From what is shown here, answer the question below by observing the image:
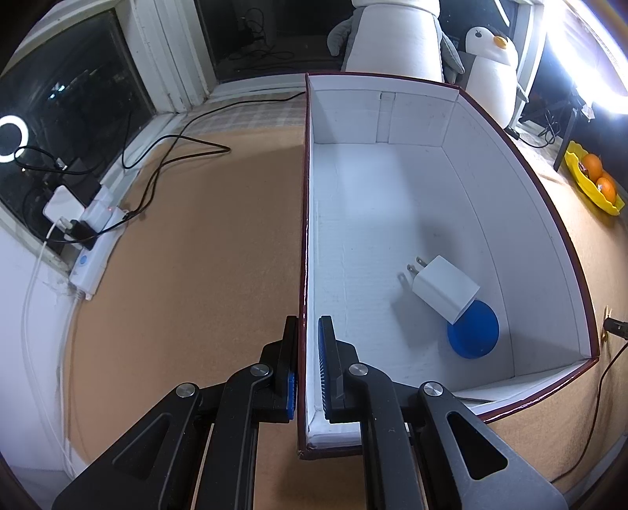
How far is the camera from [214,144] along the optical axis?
1.046 feet

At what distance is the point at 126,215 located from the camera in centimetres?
25.7

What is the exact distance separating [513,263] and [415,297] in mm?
108

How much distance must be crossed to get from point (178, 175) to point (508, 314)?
1.446 ft

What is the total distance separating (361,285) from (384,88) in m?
0.225

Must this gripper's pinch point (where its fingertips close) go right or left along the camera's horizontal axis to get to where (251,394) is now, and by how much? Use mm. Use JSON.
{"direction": "left", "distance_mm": 19}

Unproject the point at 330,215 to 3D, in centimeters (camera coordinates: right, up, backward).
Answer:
(2.0, 4.5, -23.6)

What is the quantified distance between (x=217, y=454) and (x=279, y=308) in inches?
6.18

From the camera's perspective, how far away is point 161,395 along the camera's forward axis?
0.165 meters

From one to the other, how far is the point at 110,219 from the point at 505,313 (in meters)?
0.477

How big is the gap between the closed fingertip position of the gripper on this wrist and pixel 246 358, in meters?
0.085

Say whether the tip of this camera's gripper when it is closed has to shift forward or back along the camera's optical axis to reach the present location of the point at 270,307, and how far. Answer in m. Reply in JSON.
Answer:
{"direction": "forward", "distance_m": 0.070}

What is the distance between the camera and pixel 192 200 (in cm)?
26.9

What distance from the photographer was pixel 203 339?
19.0 cm

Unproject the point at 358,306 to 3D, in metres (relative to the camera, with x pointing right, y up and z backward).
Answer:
(0.040, -0.038, -0.193)

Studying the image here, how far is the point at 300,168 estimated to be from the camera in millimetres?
278

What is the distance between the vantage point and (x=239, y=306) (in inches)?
7.98

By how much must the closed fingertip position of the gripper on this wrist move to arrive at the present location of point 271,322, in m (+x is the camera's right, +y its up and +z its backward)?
(-0.032, -0.016, -0.064)

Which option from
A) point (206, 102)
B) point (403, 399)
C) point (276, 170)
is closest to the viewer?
point (403, 399)

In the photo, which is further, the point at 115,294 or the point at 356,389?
the point at 115,294

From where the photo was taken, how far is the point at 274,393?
72 millimetres

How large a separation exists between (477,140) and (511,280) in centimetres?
15.5

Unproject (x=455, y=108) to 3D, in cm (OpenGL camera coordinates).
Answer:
(18.5, 19.4, -21.8)

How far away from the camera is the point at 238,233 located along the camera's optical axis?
239mm

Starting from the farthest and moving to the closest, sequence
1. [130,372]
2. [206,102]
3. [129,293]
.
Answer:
[206,102] → [129,293] → [130,372]

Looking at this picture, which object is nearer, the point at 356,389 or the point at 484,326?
the point at 356,389

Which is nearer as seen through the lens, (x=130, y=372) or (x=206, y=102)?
(x=130, y=372)
